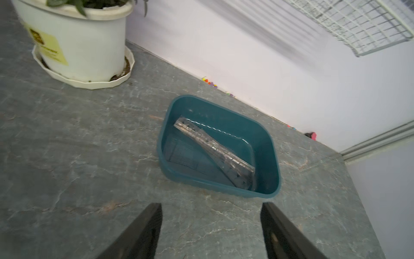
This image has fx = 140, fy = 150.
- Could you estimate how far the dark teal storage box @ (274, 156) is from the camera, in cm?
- About 31.7 cm
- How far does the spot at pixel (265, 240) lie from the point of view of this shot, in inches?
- About 3.5 in
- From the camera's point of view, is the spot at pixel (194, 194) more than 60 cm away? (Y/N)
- N
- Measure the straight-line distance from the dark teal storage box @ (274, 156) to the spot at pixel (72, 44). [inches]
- About 16.1 in
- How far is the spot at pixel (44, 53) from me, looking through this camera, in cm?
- About 24.0 cm
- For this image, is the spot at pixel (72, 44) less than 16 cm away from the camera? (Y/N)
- N
